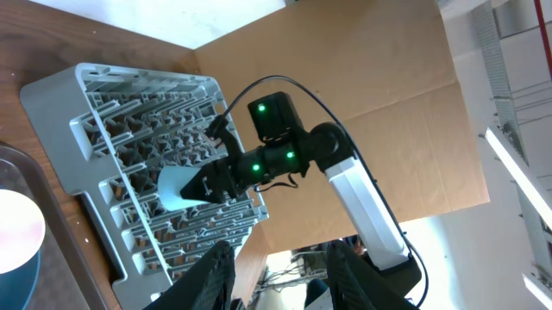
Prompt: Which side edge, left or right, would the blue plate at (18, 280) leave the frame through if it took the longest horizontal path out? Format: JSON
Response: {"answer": "right"}

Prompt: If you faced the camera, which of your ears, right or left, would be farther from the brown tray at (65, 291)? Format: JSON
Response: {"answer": "left"}

